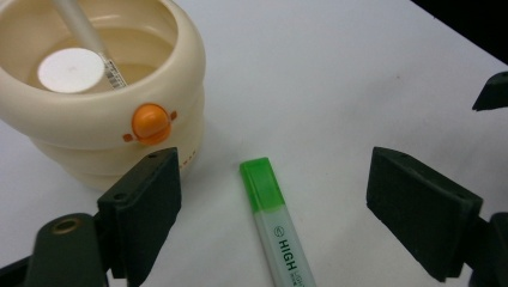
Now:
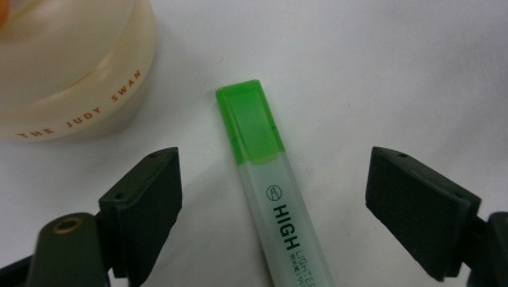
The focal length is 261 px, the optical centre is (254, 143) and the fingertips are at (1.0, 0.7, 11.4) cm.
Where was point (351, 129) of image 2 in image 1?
[329, 190]
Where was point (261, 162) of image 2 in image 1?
[270, 211]
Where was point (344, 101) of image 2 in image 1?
[324, 171]
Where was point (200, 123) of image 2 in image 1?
[230, 190]
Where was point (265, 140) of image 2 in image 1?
[272, 196]
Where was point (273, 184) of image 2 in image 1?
[278, 225]
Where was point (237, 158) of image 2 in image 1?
[254, 208]
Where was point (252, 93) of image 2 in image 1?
[264, 166]
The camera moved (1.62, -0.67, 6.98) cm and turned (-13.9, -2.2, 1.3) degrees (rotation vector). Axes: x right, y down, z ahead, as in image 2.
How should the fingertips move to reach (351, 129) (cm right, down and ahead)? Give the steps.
Same point in image 1: (329, 190)
Lens distortion: small
Corrected for the turn = (329, 190) rotated by (13.9, 2.2, -1.3) degrees = (339, 125)
Disparity in x = 339 - 351 = -12 px
Pixels from centre = 339 - 254 = 85 px
Depth = (focal length × move right - pixels from centre × move ahead) / disparity = (261 × 1.62 - 85 × 6.98) / (-12) = (422.82 - 593.3) / (-12) = -170.48 / (-12) = 14.2 cm
Right of the camera = (x - centre x) × depth / focal length = (351 - 254) × 14.2 / 261 = 5.3 cm
Down from the camera = (y - centre y) × depth / focal length = (129 - 143) × 14.2 / 261 = -0.8 cm
Offset = (right, down, depth) - fingertips = (5.3, -0.8, 14.2) - (1.0, 0.7, 11.4) = (4.3, -1.5, 2.8) cm
If I closed now, would that point be between the fingertips? no
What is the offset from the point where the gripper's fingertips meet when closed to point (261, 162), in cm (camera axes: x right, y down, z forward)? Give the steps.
Same point in image 1: (270, 211)
Lens distortion: small
Corrected for the turn = (270, 211) rotated by (13.9, 2.2, -1.3) degrees = (280, 146)
Disparity in x = 280 - 261 = 19 px
Pixels from centre = 280 - 254 = 26 px
Depth = (focal length × move right - pixels from centre × move ahead) / disparity = (261 × 1.62 - 26 × 6.98) / 19 = (422.82 - 181.48) / 19 = 241.34 / 19 = 12.7 cm
Right of the camera = (x - centre x) × depth / focal length = (261 - 254) × 12.7 / 261 = 0.3 cm
Down from the camera = (y - centre y) × depth / focal length = (162 - 143) × 12.7 / 261 = 0.9 cm
Offset = (right, down, depth) - fingertips = (0.3, 0.9, 12.7) - (1.0, 0.7, 11.4) = (-0.7, 0.2, 1.3) cm
If I closed now, would that point be between the fingertips? maybe
